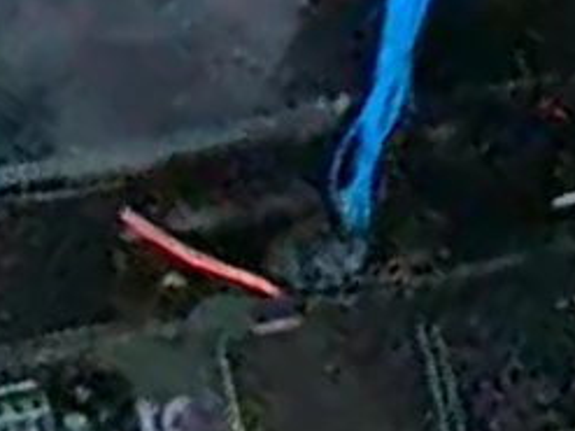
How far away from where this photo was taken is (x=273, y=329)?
1610mm

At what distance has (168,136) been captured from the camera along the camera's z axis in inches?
58.24

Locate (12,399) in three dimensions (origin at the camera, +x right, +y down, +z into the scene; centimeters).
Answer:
(-25.7, 17.3, 158.3)

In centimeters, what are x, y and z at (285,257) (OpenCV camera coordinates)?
(-0.2, 3.9, 161.1)

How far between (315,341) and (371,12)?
34.9 centimetres

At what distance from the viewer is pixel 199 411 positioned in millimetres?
1611

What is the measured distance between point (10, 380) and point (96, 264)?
13.8cm

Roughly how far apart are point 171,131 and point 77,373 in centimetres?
26.7

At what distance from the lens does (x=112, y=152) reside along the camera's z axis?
4.802 feet

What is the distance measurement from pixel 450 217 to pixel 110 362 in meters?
0.343

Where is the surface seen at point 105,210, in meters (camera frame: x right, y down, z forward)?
(-0.163, -0.004, 1.527)

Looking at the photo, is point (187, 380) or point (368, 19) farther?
point (187, 380)

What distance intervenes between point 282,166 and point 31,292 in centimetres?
25.7

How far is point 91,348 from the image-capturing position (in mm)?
1590

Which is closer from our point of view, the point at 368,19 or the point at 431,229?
the point at 368,19

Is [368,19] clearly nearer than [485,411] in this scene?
Yes

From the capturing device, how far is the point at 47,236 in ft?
5.011

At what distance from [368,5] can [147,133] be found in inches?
8.67

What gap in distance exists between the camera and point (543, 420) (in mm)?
1558

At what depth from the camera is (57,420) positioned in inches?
62.64

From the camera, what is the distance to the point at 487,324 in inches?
62.13
